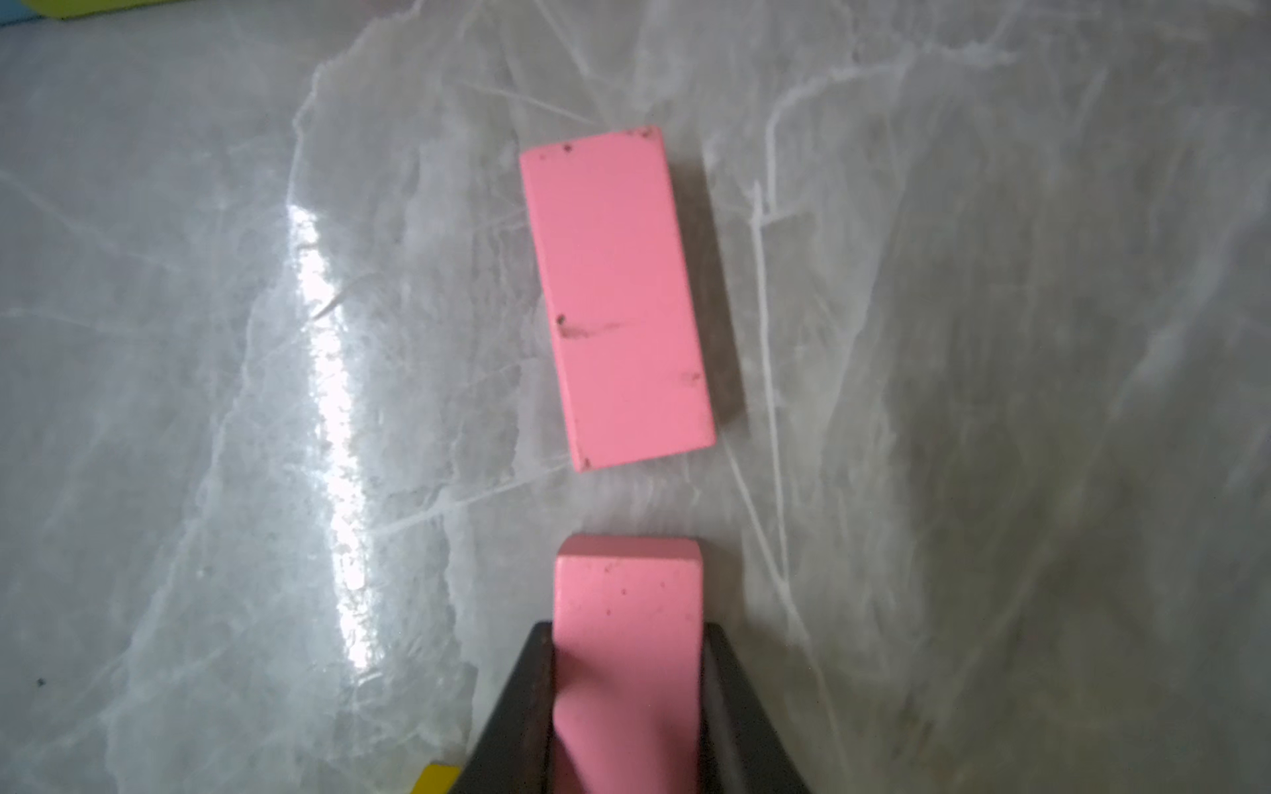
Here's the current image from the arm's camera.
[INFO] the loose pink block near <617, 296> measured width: 0.028 m.
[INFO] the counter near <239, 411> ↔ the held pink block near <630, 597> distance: 0.095 m.
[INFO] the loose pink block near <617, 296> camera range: 0.087 m.
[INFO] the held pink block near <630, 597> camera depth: 0.085 m.
